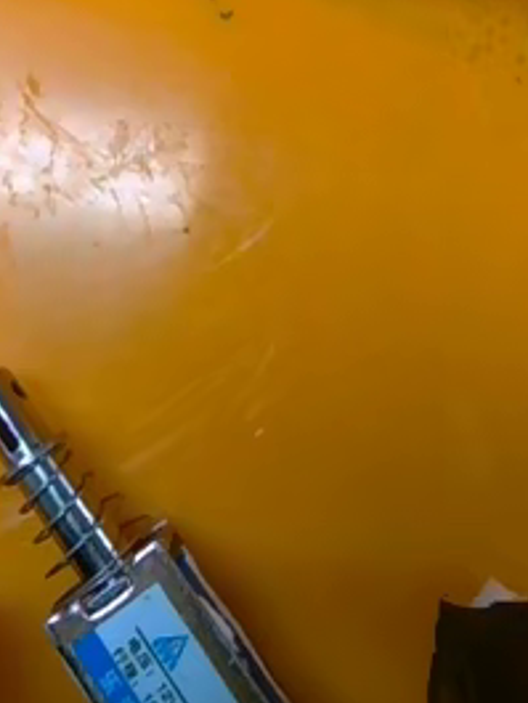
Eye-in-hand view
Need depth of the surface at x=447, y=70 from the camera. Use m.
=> Around 0.118 m.
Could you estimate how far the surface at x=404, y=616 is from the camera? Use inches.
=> The camera is 4.6 in from the surface at x=404, y=616.
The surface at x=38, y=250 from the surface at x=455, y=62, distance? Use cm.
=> Straight line: 5.3 cm.
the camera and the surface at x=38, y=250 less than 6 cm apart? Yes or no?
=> no
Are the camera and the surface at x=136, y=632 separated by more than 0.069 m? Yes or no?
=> yes
